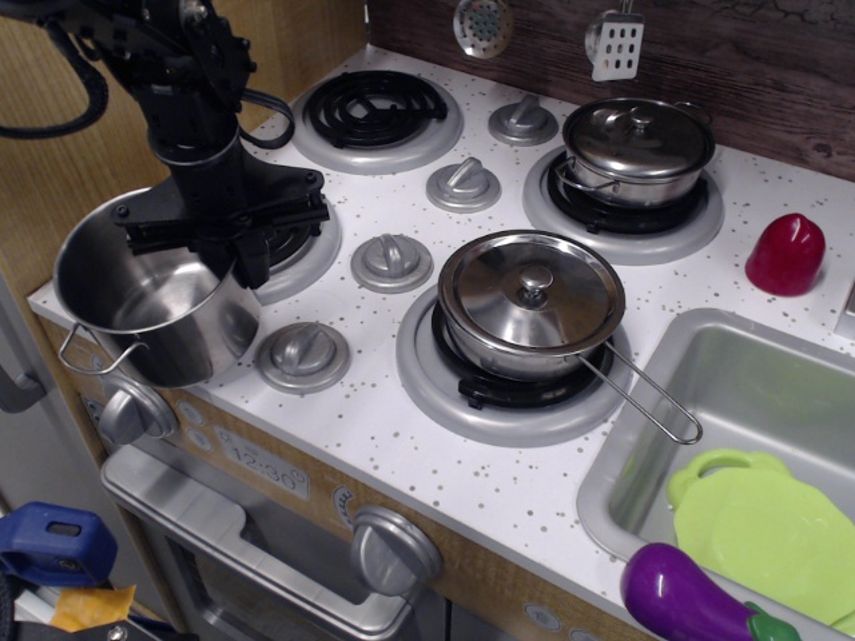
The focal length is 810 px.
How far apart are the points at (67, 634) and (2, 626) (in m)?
0.022
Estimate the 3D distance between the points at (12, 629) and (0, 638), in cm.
0.4
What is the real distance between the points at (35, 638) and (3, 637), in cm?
1.0
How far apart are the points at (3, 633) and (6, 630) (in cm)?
0.1
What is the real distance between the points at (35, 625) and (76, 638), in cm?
1.5
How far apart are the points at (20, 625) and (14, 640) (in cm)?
0.5
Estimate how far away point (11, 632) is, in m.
0.259
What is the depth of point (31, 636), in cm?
25.8
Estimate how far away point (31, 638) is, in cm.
25.8
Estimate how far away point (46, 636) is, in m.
0.258
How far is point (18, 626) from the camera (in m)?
0.260
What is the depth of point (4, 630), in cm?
26.0
